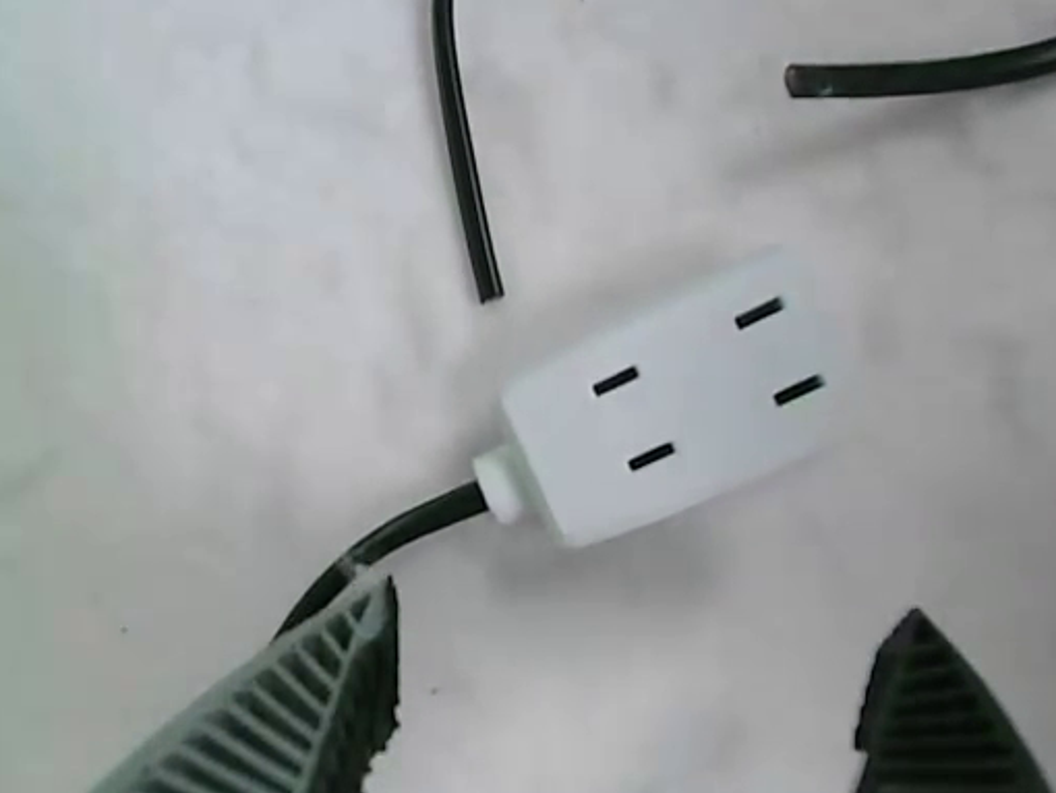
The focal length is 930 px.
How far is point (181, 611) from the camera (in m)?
0.160
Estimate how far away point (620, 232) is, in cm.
14.9
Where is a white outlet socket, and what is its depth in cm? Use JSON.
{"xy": [669, 423], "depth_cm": 12.9}
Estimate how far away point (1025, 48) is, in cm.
13.6
